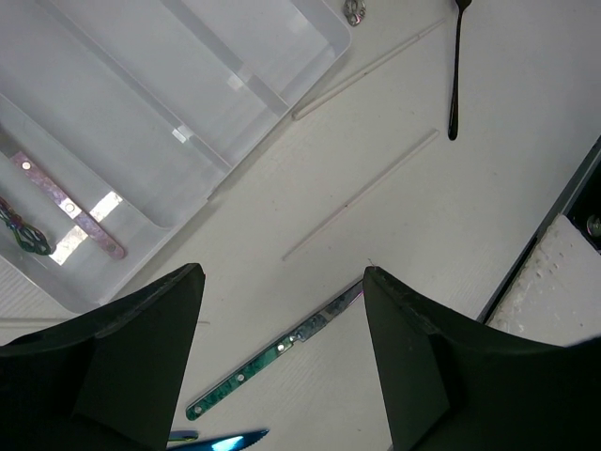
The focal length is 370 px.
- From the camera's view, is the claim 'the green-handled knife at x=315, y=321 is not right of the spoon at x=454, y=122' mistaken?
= no
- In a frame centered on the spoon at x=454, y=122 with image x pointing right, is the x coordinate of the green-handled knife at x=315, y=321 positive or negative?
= negative
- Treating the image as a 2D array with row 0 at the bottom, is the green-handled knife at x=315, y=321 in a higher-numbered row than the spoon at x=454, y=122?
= no
